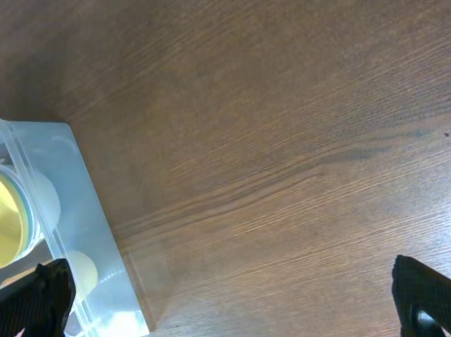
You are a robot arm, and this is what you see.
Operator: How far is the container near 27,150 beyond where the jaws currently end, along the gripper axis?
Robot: 8.3 in forward.
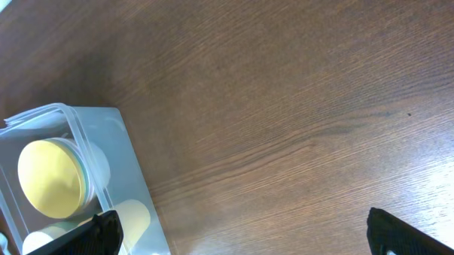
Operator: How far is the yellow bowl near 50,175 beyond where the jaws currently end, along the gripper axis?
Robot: 8.9 in forward.
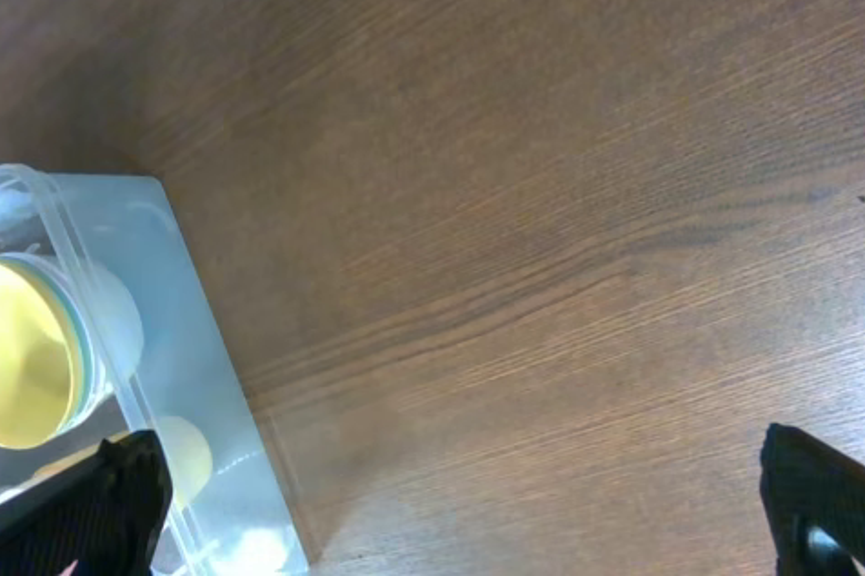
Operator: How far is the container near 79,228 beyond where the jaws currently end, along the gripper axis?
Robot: 8.2 in forward.
